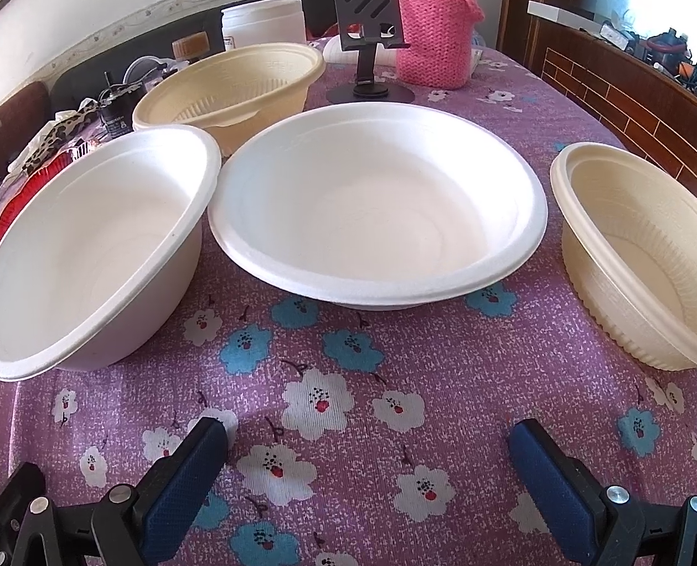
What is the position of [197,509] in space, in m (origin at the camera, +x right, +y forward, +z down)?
(-0.045, 0.075, 0.063)

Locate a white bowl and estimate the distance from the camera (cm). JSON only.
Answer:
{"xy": [380, 212], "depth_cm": 16.4}

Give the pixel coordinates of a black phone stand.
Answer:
(369, 24)

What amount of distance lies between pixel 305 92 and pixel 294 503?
0.222 meters

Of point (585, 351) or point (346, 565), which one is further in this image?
point (585, 351)

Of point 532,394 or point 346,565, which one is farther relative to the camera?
point 532,394

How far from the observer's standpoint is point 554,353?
0.388ft

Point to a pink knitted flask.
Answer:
(435, 13)

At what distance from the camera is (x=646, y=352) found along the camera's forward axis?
9.9 centimetres

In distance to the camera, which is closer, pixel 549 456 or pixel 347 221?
pixel 549 456

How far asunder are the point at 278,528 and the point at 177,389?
0.222ft

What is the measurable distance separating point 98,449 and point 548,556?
0.593 feet

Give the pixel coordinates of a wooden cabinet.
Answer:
(679, 118)

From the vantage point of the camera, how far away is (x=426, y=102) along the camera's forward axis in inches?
10.82

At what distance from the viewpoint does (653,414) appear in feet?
0.291

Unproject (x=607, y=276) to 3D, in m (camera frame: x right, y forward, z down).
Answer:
(0.089, 0.092, -0.005)

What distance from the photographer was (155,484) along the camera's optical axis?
0.064m

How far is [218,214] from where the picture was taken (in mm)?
112

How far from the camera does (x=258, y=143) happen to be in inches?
5.79

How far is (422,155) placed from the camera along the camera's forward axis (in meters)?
0.166

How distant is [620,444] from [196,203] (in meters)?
0.183

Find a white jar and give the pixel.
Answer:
[264, 21]
